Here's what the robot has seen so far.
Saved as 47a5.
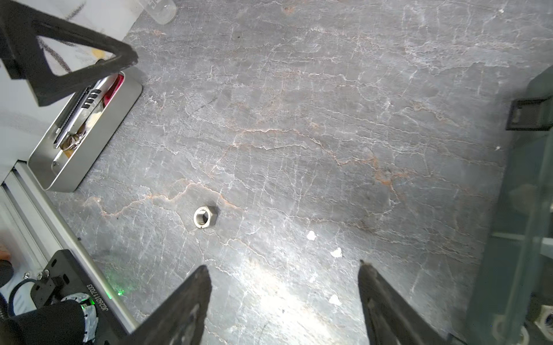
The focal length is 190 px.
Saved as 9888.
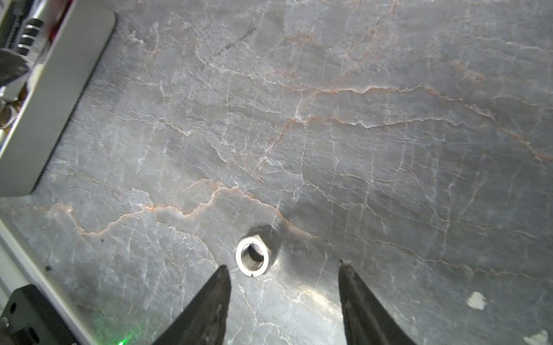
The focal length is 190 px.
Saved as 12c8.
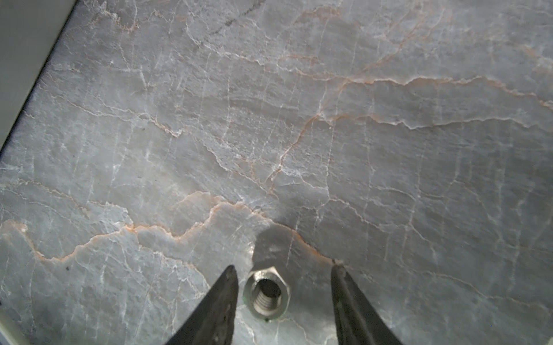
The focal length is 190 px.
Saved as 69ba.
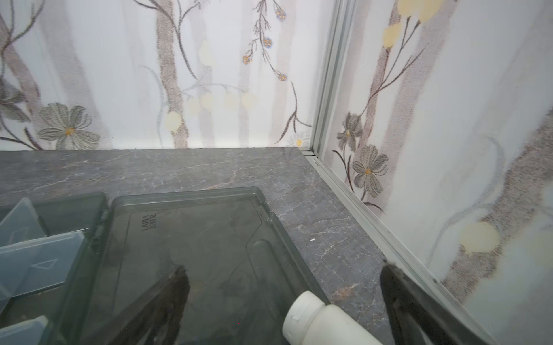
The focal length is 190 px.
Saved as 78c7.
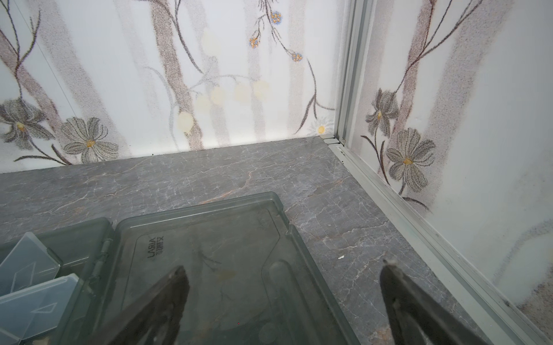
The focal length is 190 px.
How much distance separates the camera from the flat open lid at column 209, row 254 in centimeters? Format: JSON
{"answer_cm": 23.6}

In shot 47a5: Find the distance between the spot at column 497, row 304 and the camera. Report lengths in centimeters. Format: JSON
{"answer_cm": 14.0}

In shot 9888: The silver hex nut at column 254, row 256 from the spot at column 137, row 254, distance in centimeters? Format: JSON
{"answer_cm": 10.7}

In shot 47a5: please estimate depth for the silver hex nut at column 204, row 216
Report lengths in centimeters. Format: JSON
{"answer_cm": 24.5}

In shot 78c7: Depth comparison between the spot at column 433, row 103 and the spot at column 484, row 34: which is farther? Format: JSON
{"answer": "spot at column 433, row 103"}

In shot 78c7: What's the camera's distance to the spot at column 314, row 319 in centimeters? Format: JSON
{"answer_cm": 17.8}

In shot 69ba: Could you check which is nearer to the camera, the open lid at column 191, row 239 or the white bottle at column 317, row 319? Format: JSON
{"answer": "white bottle"}

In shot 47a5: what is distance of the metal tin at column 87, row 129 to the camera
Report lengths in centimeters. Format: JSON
{"answer_cm": 31.5}

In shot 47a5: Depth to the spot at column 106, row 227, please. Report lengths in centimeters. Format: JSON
{"answer_cm": 28.2}

